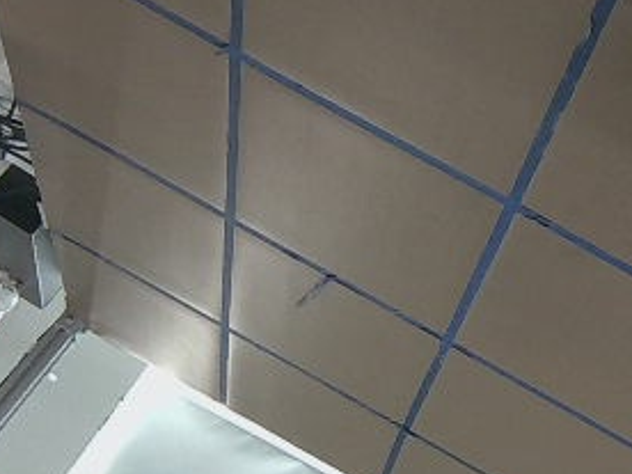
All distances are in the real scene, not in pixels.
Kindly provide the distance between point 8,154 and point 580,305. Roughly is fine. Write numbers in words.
Seventy-five centimetres
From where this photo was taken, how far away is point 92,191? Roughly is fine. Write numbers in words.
One hundred thirteen centimetres
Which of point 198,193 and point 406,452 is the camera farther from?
Point 406,452
